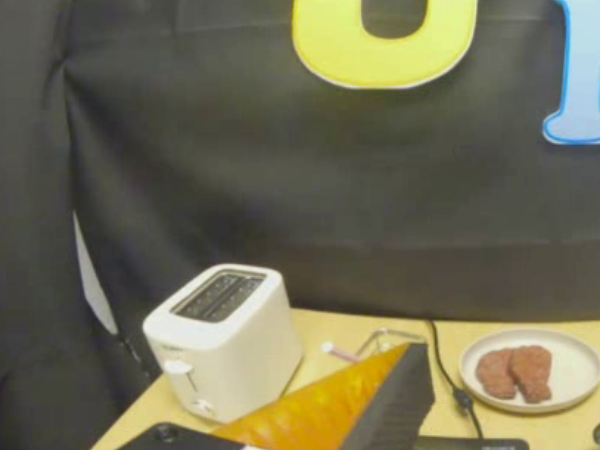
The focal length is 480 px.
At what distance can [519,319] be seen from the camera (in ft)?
2.55

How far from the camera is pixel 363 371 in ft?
0.48

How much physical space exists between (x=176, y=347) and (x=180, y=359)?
1.9 centimetres

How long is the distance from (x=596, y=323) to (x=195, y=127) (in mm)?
829

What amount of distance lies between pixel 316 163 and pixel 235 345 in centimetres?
38.1

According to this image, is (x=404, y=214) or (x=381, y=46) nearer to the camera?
(x=381, y=46)

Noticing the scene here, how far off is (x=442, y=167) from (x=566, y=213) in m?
0.22

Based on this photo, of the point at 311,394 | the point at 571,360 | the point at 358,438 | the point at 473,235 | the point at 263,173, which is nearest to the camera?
the point at 358,438

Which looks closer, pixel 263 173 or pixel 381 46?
pixel 381 46

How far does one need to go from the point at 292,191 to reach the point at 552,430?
592 millimetres

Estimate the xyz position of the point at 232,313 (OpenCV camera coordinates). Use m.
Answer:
(-0.100, 0.133, 0.628)

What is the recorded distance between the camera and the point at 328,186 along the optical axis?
2.665ft

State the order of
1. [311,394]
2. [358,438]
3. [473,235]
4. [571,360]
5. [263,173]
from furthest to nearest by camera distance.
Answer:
[263,173] > [473,235] > [571,360] > [311,394] > [358,438]

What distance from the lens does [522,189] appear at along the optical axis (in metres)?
0.69

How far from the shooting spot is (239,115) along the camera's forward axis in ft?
2.69

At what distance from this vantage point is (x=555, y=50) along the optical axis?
1.927ft

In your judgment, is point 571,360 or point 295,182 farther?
point 295,182

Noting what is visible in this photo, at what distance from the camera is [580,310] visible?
727mm

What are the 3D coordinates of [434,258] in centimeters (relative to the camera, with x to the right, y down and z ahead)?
(22.9, 6.8, 79.4)

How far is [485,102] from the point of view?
2.171 ft

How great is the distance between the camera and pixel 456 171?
721 mm

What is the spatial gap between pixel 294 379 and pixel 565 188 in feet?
1.86

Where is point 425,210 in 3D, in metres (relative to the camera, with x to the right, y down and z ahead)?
(0.209, -0.028, 0.765)
